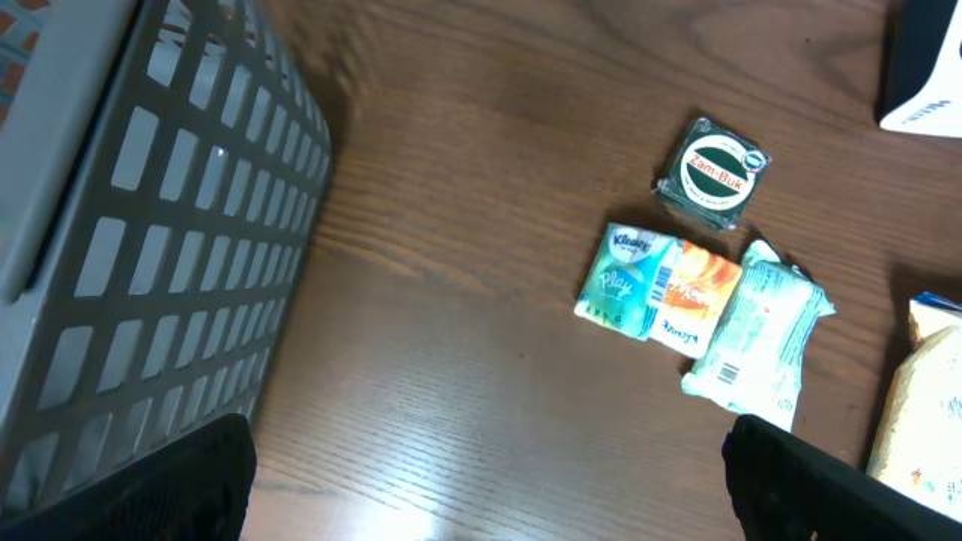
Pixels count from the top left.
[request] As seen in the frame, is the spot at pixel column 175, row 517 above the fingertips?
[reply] No.
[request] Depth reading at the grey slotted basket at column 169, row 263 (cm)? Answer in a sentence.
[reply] I'd say 19.5 centimetres.
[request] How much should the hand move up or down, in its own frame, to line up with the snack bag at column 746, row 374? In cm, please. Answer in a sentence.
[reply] The gripper should go 14.7 centimetres down.
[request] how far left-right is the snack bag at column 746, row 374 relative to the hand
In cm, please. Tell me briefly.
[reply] Best guess: 18.7 centimetres to the right.
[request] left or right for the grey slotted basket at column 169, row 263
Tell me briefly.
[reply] Left, no doubt.
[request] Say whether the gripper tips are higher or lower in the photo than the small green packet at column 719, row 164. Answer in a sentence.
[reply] In the photo, the gripper tips appear lower than the small green packet at column 719, row 164.
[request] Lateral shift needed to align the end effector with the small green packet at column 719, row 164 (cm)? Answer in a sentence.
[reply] My estimate is 17.3 centimetres to the right.
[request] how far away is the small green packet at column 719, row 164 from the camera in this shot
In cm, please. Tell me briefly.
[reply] Maybe 35.8 centimetres.
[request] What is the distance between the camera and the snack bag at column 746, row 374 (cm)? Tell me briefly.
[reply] Close to 34.7 centimetres.
